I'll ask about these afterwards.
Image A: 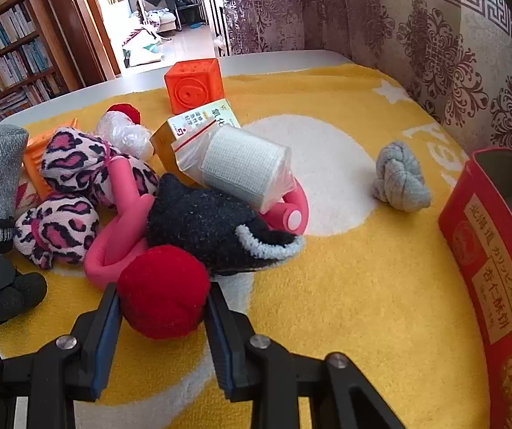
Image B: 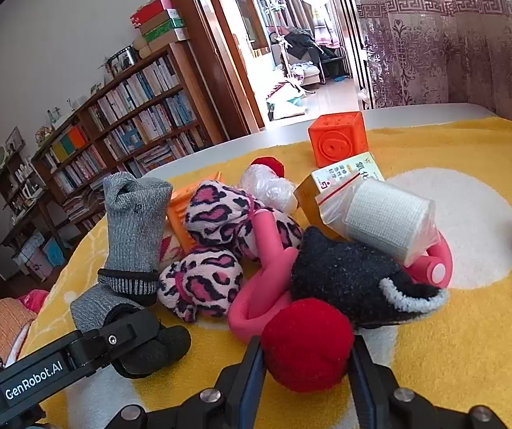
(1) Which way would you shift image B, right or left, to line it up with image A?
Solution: Left.
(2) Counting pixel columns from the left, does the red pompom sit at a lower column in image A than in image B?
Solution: Yes.
